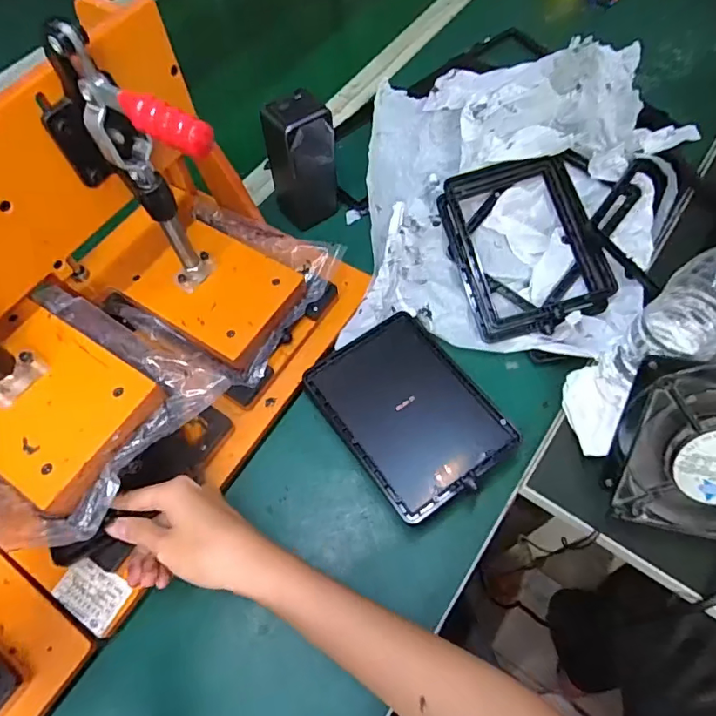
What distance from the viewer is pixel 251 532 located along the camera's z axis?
344mm

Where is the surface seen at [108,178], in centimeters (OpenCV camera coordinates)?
(-18.6, -13.4, 37.8)

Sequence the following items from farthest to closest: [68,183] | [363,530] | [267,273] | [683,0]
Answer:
[683,0], [267,273], [363,530], [68,183]

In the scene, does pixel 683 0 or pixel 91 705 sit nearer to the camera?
pixel 91 705

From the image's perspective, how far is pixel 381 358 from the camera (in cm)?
46.5

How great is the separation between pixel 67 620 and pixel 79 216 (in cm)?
30.2

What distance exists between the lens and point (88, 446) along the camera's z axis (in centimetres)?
33.5

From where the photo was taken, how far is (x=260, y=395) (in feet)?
1.500

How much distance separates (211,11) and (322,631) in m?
0.996

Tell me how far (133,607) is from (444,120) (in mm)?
543

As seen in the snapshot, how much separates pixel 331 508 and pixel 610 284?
324 millimetres

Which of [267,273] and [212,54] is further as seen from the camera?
[212,54]

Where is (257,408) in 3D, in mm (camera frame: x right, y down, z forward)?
(-90, 45, 453)

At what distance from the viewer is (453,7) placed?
762mm

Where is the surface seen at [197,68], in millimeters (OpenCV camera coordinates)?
(-291, -525, 922)

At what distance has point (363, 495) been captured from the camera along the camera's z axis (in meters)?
0.435

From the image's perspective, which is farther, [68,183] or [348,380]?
[348,380]

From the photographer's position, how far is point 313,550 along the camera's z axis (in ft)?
1.350

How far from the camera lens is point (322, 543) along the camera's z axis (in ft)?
1.358

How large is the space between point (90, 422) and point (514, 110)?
46.3 centimetres

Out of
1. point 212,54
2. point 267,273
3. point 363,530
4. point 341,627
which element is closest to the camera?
point 341,627

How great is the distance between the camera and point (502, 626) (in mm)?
1022

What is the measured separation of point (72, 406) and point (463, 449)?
0.295 metres
